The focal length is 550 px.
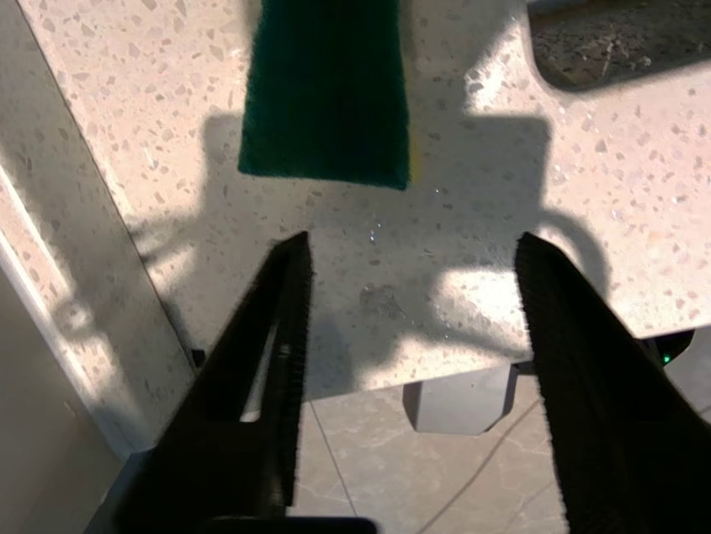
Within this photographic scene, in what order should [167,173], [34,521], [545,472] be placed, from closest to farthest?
1. [34,521]
2. [167,173]
3. [545,472]

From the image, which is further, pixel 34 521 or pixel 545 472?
pixel 545 472

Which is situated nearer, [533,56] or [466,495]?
[533,56]

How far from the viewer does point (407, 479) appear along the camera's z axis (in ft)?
4.430

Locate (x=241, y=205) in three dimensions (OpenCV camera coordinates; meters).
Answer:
(-0.044, -0.023, 0.208)

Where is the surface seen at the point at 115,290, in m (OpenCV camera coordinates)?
(-0.087, 0.009, 0.197)

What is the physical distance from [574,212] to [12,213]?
0.187m

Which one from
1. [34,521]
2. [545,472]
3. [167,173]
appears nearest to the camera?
[34,521]

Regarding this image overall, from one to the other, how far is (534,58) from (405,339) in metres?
0.115

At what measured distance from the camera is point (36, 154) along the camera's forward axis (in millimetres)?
175

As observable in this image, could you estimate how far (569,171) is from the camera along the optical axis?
0.631ft

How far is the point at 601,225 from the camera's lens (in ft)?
0.650

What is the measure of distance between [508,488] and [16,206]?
1388 mm

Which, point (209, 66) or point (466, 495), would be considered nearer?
point (209, 66)

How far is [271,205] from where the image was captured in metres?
0.207

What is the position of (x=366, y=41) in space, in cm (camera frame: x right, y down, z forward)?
(0.3, -6.7, 16.3)

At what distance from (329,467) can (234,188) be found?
50.12 inches

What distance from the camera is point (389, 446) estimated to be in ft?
4.344

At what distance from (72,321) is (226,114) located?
8.7 cm

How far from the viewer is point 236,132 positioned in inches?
7.74

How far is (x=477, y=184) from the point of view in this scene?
0.647 feet

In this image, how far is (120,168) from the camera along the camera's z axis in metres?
0.204

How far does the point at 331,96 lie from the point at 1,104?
98 mm
